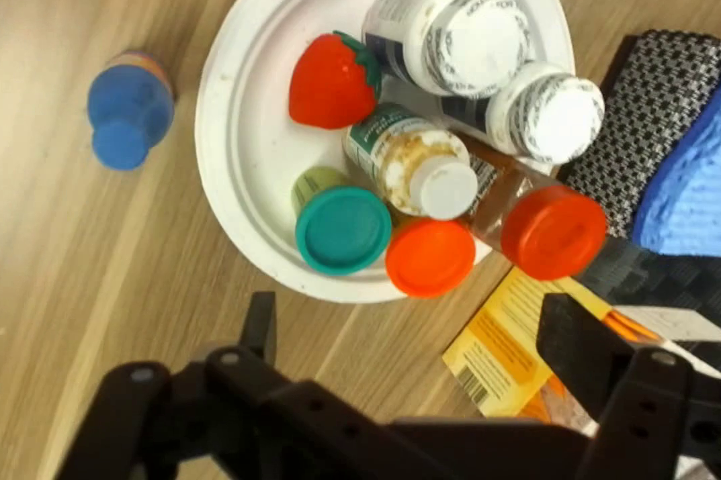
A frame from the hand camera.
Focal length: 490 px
<question>If the strawberry at [336, 72] tows the blue bottle at [130, 98] behind it, which way is the pair heading in the image, right or left?
[A] left
[B] right</question>
<answer>B</answer>
<question>If the strawberry at [336, 72] tows the blue bottle at [130, 98] behind it, which way is the pair heading in the image, right or left?
[A] right
[B] left</question>
<answer>A</answer>
